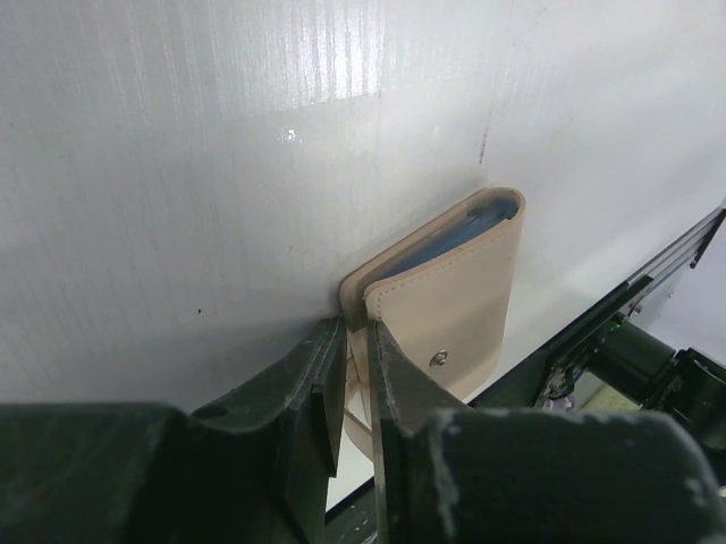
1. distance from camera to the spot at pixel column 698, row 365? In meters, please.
0.37 m
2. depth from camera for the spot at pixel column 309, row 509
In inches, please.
3 in
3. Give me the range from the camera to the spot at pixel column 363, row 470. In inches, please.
10 in
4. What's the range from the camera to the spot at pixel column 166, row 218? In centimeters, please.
9 cm
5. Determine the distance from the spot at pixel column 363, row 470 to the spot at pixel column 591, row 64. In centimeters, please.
22 cm
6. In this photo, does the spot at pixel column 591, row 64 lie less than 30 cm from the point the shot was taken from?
yes
